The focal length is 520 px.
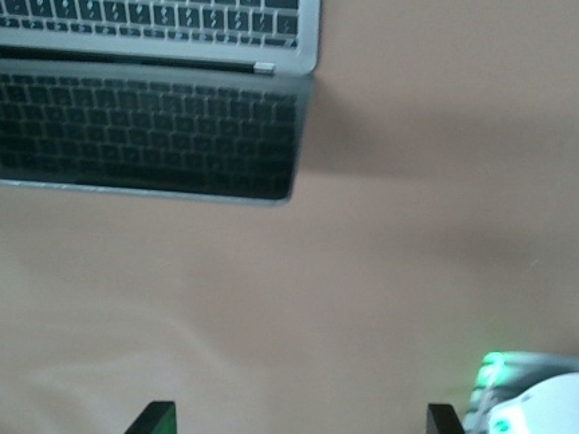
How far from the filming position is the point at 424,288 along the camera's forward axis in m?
0.523

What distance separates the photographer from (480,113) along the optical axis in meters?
0.433

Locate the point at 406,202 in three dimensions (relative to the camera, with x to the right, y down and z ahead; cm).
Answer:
(11.0, -1.3, 47.9)

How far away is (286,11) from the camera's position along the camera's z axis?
406mm

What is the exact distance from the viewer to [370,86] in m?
0.432

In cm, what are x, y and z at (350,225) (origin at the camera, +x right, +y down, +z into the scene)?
(5.9, 0.9, 49.5)

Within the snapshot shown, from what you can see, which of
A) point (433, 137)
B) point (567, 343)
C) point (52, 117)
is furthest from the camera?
point (567, 343)

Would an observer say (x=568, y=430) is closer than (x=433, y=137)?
No

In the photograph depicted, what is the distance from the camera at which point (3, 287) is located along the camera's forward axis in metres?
0.565

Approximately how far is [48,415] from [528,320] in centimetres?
57.9

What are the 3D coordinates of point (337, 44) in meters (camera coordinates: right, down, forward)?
(0.039, -0.138, 0.420)

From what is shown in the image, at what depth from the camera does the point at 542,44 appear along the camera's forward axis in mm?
402

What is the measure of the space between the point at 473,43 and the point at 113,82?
280 millimetres

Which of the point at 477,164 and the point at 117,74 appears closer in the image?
the point at 117,74

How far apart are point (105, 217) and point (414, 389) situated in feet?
1.268

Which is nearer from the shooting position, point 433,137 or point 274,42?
point 274,42

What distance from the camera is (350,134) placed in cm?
45.4

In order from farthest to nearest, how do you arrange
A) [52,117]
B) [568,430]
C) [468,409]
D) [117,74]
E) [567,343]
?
[468,409] → [567,343] → [568,430] → [117,74] → [52,117]

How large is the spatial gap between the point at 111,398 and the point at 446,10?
555 millimetres

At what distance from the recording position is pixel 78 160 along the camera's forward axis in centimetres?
28.5

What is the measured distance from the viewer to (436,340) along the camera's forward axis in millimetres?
553

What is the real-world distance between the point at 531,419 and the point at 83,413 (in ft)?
1.726

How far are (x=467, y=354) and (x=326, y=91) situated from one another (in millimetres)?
331
